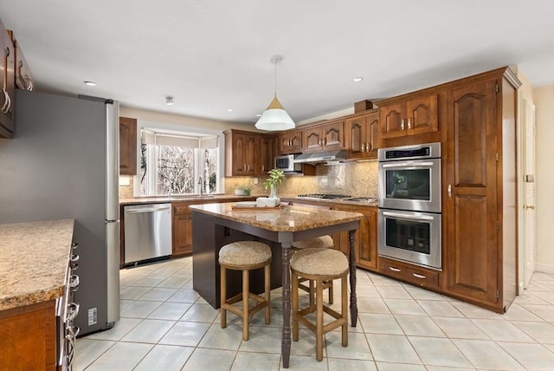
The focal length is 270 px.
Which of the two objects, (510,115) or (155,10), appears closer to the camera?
(155,10)

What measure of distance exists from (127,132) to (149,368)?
3.56m

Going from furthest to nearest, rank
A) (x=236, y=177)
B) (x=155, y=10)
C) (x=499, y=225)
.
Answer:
(x=236, y=177) → (x=499, y=225) → (x=155, y=10)

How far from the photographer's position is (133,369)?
69.6 inches

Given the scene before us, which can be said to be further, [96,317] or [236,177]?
[236,177]

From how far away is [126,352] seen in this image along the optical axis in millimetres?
1940

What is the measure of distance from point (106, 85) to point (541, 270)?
6070mm

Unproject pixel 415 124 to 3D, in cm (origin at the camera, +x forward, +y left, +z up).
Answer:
(302, -156, 69)

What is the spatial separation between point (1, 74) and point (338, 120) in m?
3.79

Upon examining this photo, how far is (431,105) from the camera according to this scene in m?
2.88

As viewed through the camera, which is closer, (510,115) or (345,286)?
(345,286)

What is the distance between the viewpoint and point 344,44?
240 centimetres

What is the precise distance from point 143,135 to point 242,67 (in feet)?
8.69

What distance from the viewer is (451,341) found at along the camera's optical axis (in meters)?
2.07

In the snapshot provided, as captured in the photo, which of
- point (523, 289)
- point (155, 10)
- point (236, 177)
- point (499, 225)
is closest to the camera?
point (155, 10)

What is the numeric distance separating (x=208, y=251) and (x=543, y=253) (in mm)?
4220

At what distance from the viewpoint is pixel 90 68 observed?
2.86 metres

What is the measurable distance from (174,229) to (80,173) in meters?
2.39

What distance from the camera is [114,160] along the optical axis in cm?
217

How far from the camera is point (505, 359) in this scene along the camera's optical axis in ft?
6.07

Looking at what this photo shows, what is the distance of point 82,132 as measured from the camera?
206 cm

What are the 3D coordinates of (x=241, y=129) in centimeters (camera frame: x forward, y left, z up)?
(566, 76, 118)

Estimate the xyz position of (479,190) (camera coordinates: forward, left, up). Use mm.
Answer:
(2574, -1947, -46)
